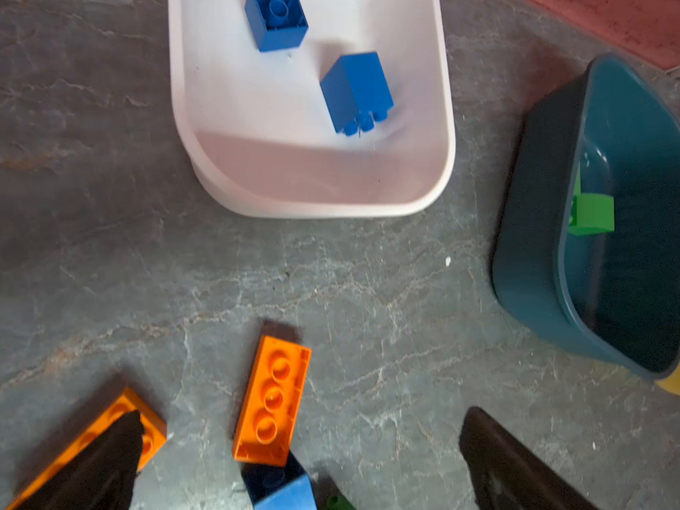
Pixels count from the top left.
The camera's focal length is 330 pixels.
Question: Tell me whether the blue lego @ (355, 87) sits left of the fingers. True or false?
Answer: False.

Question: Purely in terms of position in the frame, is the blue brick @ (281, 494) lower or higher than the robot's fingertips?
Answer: Lower.

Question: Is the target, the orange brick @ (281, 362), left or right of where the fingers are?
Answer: Left.

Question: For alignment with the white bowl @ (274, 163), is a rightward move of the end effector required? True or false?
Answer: False.

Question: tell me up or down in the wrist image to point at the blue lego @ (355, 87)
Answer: Up.

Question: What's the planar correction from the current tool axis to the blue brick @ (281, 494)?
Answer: 9 millimeters left, 100 millimeters down.

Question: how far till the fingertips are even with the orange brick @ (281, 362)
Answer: 89 millimeters.

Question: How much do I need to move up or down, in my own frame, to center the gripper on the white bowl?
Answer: 33 millimeters up.

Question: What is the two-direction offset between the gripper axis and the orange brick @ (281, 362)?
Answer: 11 millimeters left, 65 millimeters down.

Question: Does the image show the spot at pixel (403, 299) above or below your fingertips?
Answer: Above.

